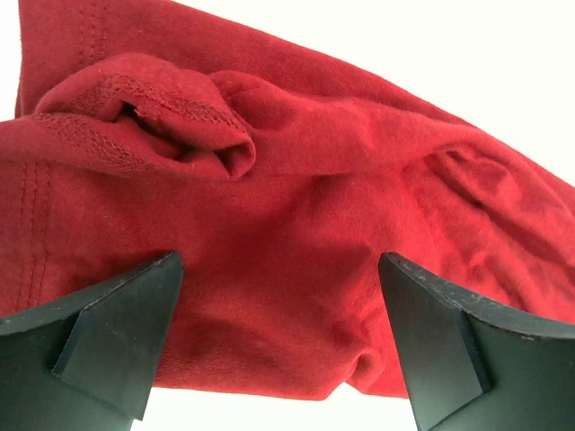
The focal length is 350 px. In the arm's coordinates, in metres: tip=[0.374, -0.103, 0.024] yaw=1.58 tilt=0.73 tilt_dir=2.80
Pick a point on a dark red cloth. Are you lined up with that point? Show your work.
Dark red cloth: at (174, 127)
Where the gripper would land if it went straight down: (276, 258)
Gap right in the picture ≈ -0.038 m
Gap up in the picture ≈ 0.052 m
Picture right, in the arm's axes = (cos(yaw), sin(yaw)) = (cos(1.58), sin(1.58)) = (-0.009, 1.000)
Picture up, in the arm's axes = (-sin(yaw), cos(yaw)) = (-1.000, -0.009)
Move = gap right * picture right + gap up * picture up = -0.038 * (-0.009, 1.000) + 0.052 * (-1.000, -0.009) = (-0.052, -0.038) m
New position = tip + move = (0.374, -0.103) + (-0.052, -0.038) = (0.322, -0.141) m
Distance to move = sqrt((-0.052)^2 + (-0.038)^2) = 0.064 m
Lined up (within 0.02 m)? 0.064 >= 0.02, so no
